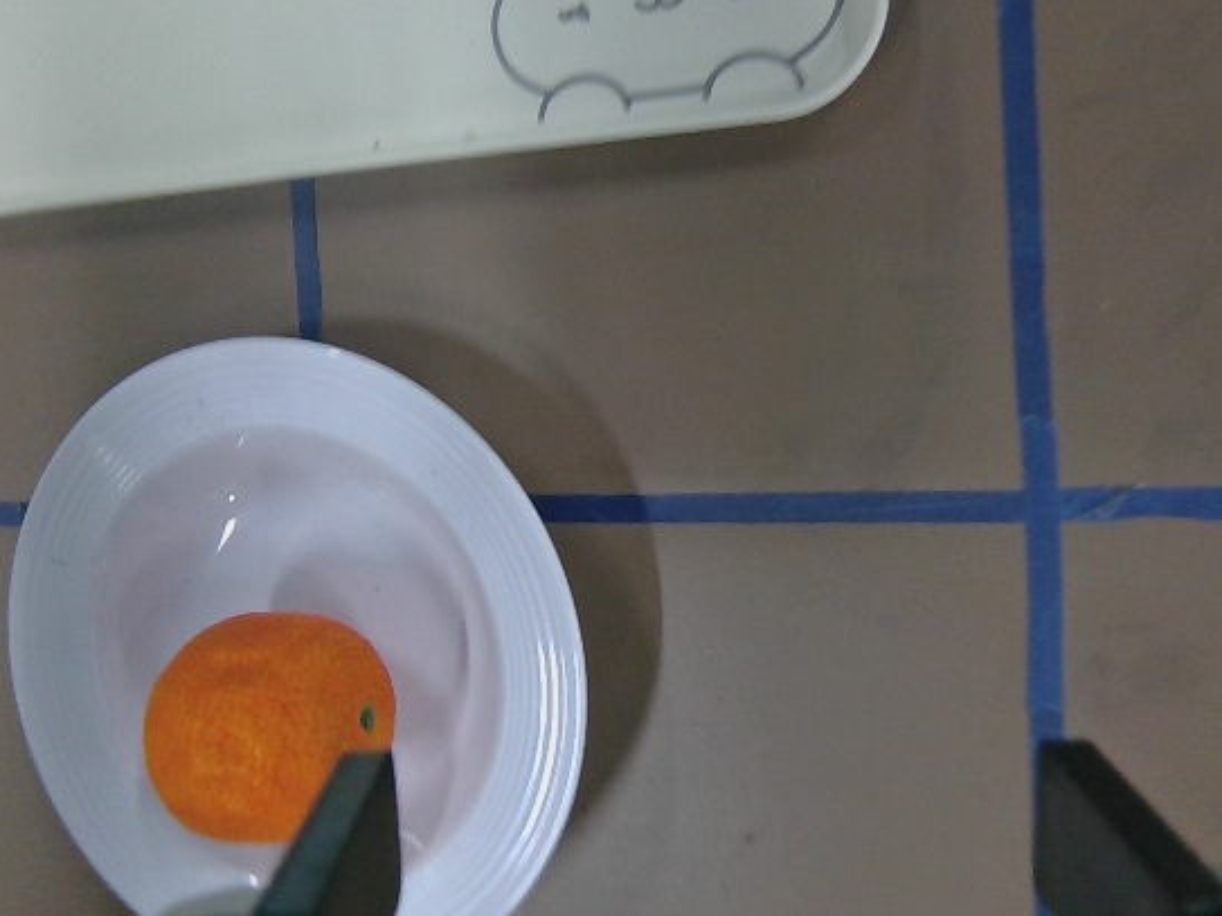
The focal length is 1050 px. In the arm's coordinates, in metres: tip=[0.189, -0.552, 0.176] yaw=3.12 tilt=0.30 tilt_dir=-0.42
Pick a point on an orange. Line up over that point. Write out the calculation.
Orange: pixel (271, 696)
Going straight down, the gripper lands at: (830, 574)
Gap right in the image ≈ -0.163 m
Gap up in the image ≈ -0.031 m
Image right, in the arm's axes = (cos(yaw), sin(yaw)) = (cos(3.12), sin(3.12)) = (-1.000, 0.022)
Image up, in the arm's axes = (-sin(yaw), cos(yaw)) = (-0.022, -1.000)
Move = gap right × image right + gap up × image up = -0.163 × (-1.000, 0.022) + (-0.031) × (-0.022, -1.000) = (0.164, 0.027) m
Target = tip + move = (0.189, -0.552) + (0.164, 0.027) = (0.353, -0.525) m
Length of the move = √(0.164² + 0.027²) = 0.166 m
Lined up already (within 0.02 m)? 0.166 ≥ 0.02, so no
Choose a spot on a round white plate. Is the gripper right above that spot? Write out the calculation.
Round white plate: pixel (259, 473)
Going straight down, the gripper lands at: (830, 574)
Gap right in the image ≈ -0.196 m
Gap up in the image ≈ 0.034 m
Image right, in the arm's axes = (cos(yaw), sin(yaw)) = (cos(3.12), sin(3.12)) = (-1.000, 0.022)
Image up, in the arm's axes = (-sin(yaw), cos(yaw)) = (-0.022, -1.000)
Move = gap right × image right + gap up × image up = -0.196 × (-1.000, 0.022) + 0.034 × (-0.022, -1.000) = (0.195, -0.038) m
Target = tip + move = (0.189, -0.552) + (0.195, -0.038) = (0.384, -0.590) m
Length of the move = √(0.195² + (-0.038)²) = 0.199 m
Lined up (within 0.02 m)? 0.199 ≥ 0.02, so no
